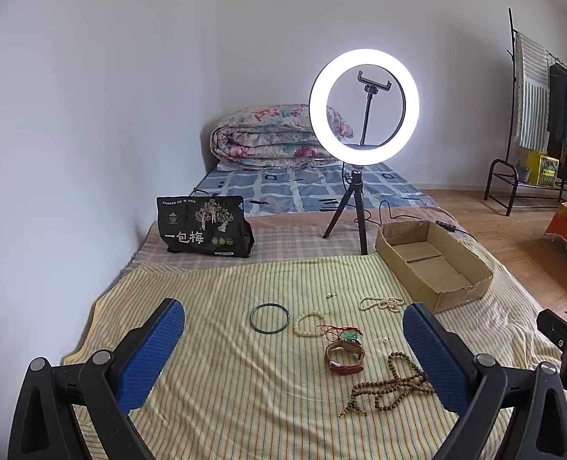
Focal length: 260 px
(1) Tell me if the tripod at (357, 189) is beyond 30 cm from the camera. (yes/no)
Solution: Yes.
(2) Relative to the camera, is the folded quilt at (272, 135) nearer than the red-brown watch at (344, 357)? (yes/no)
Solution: No.
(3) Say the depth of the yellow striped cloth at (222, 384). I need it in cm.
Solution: 33.0 cm.
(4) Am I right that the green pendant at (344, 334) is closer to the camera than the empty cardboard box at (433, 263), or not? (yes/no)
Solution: Yes.
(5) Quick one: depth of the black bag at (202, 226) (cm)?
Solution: 60.5 cm.
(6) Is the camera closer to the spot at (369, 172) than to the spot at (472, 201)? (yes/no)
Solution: Yes.
